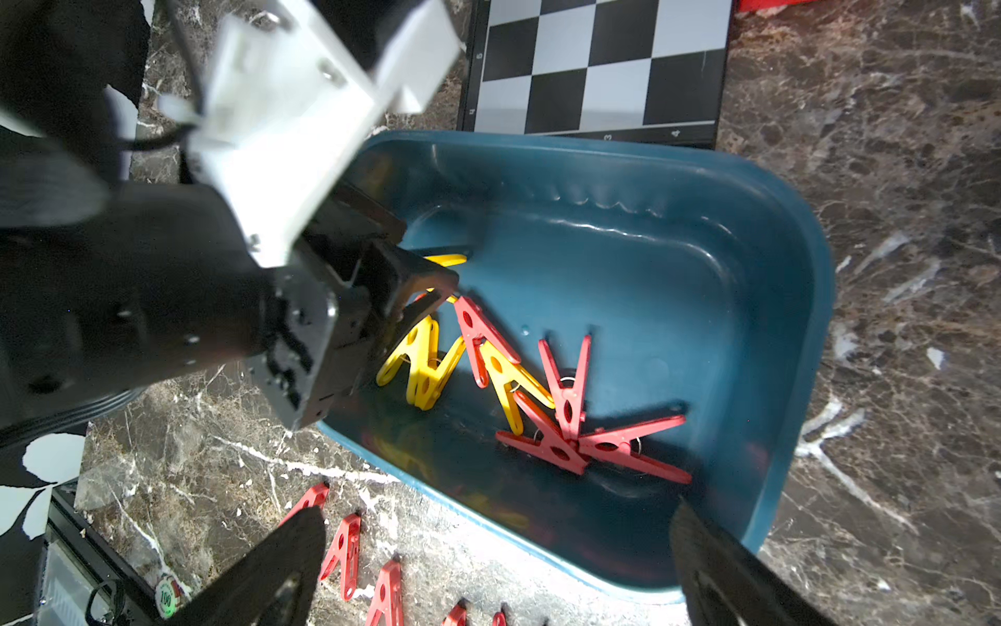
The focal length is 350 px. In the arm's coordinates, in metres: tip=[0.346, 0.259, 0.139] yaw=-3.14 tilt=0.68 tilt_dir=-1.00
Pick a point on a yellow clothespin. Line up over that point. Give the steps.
Yellow clothespin: at (505, 372)
Where the gripper would land: (577, 438)
Offset right in the image: about -0.043 m
Offset up in the image: about 0.032 m
Image right, in the arm's axes = (cos(yaw), sin(yaw)) = (cos(-3.14), sin(-3.14)) = (-1.000, -0.002)
Image up, in the arm's axes = (-sin(yaw), cos(yaw)) = (0.002, -1.000)
Move = offset right * image right + offset up * image up = -0.043 * (-1.000, -0.002) + 0.032 * (0.002, -1.000) = (0.043, -0.032) m
Goal = tip + move = (0.346, 0.259) + (0.043, -0.032) = (0.389, 0.227) m
Length of the move = sqrt(0.043^2 + (-0.032)^2) = 0.054 m
Lined up already (within 0.02 m)? 0.054 >= 0.02, so no
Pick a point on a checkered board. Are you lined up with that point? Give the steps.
Checkered board: at (578, 68)
Where the gripper would land: (577, 438)
Offset right in the image: about 0.007 m
Offset up in the image: about 0.187 m
Image right, in the arm's axes = (cos(yaw), sin(yaw)) = (cos(-3.14), sin(-3.14)) = (-1.000, -0.002)
Image up, in the arm's axes = (-sin(yaw), cos(yaw)) = (0.002, -1.000)
Move = offset right * image right + offset up * image up = 0.007 * (-1.000, -0.002) + 0.187 * (0.002, -1.000) = (-0.007, -0.187) m
Goal = tip + move = (0.346, 0.259) + (-0.007, -0.187) = (0.339, 0.072) m
Length of the move = sqrt((-0.007)^2 + (-0.187)^2) = 0.187 m
Lined up (within 0.02 m)? 0.187 >= 0.02, so no
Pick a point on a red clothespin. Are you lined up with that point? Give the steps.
Red clothespin: at (345, 542)
Where the gripper would land: (577, 438)
Offset right in the image: about -0.172 m
Offset up in the image: about -0.087 m
Image right, in the arm's axes = (cos(yaw), sin(yaw)) = (cos(-3.14), sin(-3.14)) = (-1.000, -0.002)
Image up, in the arm's axes = (-sin(yaw), cos(yaw)) = (0.002, -1.000)
Move = offset right * image right + offset up * image up = -0.172 * (-1.000, -0.002) + (-0.087) * (0.002, -1.000) = (0.172, 0.087) m
Goal = tip + move = (0.346, 0.259) + (0.172, 0.087) = (0.518, 0.346) m
Length of the move = sqrt(0.172^2 + 0.087^2) = 0.193 m
Lined up (within 0.02 m)? 0.193 >= 0.02, so no
